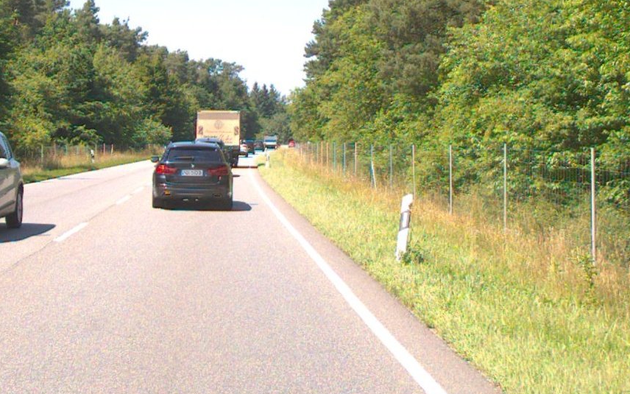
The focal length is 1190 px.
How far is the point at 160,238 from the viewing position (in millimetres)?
18798

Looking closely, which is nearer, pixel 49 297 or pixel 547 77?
pixel 49 297

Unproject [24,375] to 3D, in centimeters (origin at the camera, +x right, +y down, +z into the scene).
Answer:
(-189, 110, 768)

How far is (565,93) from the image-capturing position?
27.9m

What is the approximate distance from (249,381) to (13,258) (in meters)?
8.08

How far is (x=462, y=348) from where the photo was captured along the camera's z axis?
9081 mm

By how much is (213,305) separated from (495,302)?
2628mm

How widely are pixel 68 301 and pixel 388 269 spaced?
4.03 metres

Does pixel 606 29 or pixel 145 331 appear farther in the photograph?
pixel 606 29

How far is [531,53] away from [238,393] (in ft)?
78.4

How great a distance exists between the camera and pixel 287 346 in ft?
29.8

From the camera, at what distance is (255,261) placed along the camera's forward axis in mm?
15431

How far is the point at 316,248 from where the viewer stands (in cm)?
1735

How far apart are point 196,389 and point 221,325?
255 centimetres

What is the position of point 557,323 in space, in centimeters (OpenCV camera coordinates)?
(186, 92, 934)

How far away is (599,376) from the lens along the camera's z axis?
7.35 metres

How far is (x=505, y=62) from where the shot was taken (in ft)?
99.3

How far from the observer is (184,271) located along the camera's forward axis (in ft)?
46.4

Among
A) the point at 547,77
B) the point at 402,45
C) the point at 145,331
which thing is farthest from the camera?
the point at 402,45

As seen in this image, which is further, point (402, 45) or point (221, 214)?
point (402, 45)

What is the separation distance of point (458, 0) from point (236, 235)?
35.5 meters

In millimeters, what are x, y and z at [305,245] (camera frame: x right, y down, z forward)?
(-155, 690, 17871)

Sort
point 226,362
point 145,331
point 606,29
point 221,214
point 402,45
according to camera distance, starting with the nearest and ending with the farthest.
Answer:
point 226,362, point 145,331, point 606,29, point 221,214, point 402,45
